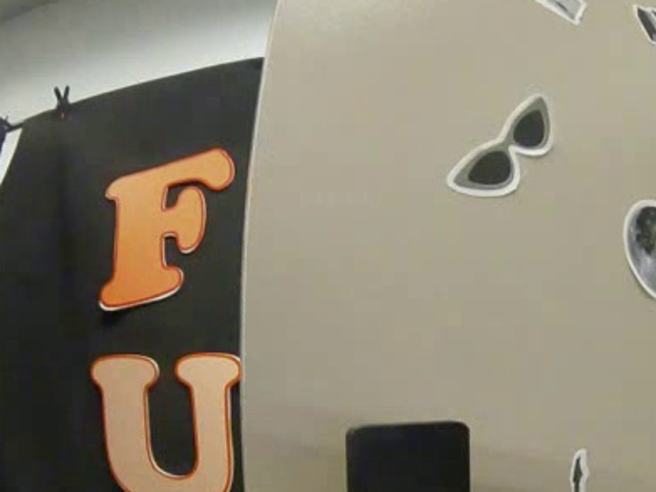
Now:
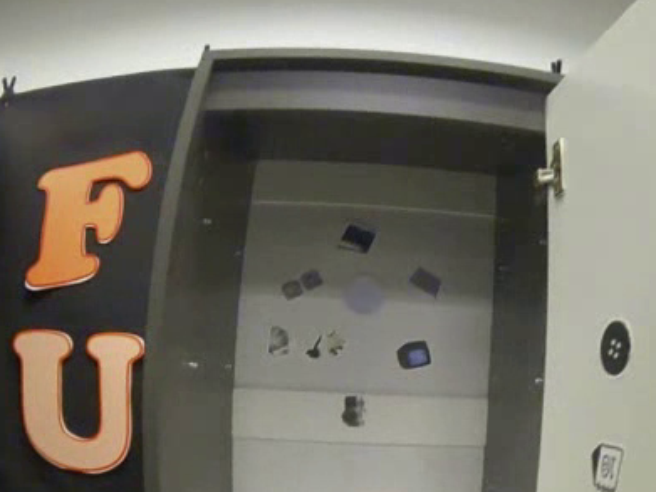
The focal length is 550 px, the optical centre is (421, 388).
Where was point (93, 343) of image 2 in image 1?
[182, 367]
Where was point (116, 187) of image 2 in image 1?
[195, 190]
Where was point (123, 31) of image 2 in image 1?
[182, 30]
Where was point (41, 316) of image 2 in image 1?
[121, 340]
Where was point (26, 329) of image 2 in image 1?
[104, 356]
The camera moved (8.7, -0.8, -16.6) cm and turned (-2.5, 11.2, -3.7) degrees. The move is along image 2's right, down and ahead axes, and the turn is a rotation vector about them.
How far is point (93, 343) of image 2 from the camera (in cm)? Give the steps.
Same point in image 1: (182, 367)
Lens distortion: too large to triangulate
Estimated depth ≈ 90.8 cm
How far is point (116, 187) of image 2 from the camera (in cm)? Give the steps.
Same point in image 1: (195, 190)
Lens distortion: too large to triangulate
Estimated depth ≈ 91.1 cm
